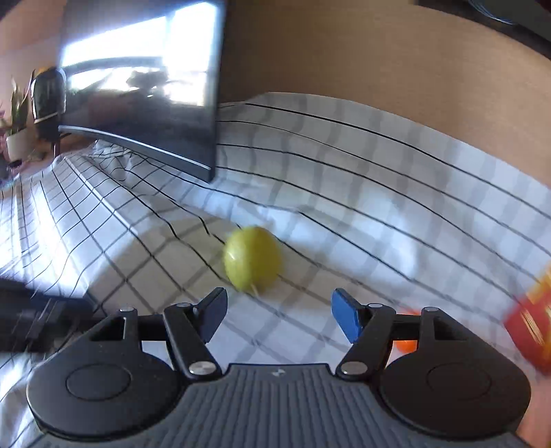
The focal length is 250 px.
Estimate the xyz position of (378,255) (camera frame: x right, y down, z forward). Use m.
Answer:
(0.101, 0.024, 0.245)

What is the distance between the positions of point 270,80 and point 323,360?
1.088 ft

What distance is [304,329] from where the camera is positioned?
225 mm

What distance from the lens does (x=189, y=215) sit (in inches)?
11.33

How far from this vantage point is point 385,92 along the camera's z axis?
237mm

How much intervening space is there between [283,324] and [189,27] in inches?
11.80

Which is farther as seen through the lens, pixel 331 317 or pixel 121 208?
pixel 121 208

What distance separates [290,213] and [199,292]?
0.130 metres

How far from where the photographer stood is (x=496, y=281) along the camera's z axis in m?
0.210

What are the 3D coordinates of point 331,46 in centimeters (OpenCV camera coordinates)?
(6.2, -21.5, 23.8)

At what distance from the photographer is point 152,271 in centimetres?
23.9

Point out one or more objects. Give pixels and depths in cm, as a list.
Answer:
- tan wall [379,69]: 22.5 cm

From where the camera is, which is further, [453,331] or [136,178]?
[136,178]

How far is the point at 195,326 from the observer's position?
0.088m

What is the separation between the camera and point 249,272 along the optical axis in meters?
0.225

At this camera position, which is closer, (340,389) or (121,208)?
(340,389)

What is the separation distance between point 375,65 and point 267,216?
21.6 centimetres

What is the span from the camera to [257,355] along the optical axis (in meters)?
0.202
